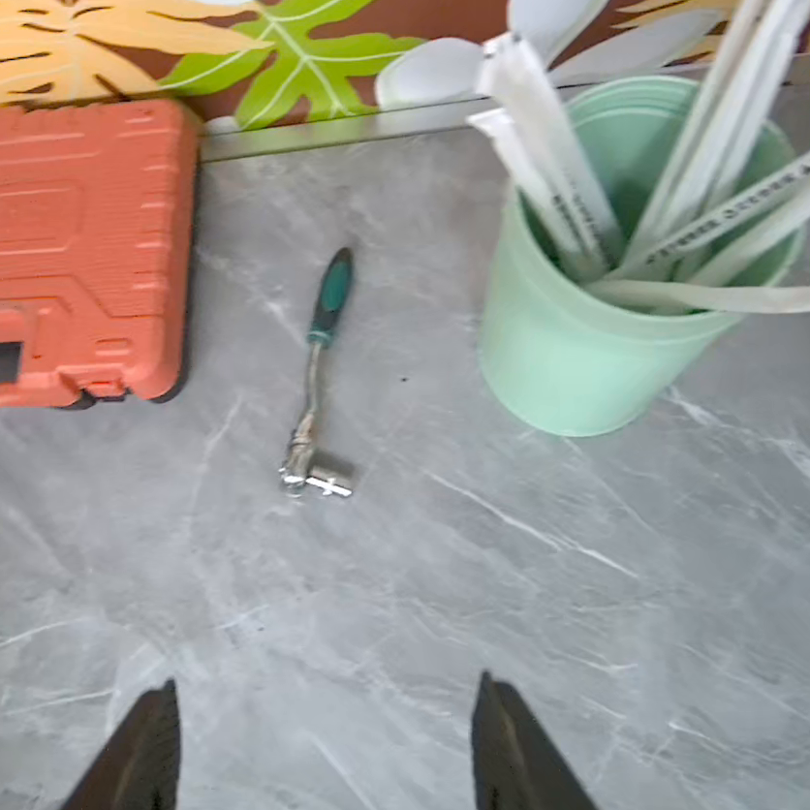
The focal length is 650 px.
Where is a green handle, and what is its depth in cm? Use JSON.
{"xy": [335, 285], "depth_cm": 41.0}
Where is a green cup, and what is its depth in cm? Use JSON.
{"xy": [580, 361], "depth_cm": 28.5}
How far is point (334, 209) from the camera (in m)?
0.453
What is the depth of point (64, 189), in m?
0.421
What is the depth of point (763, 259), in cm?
25.3
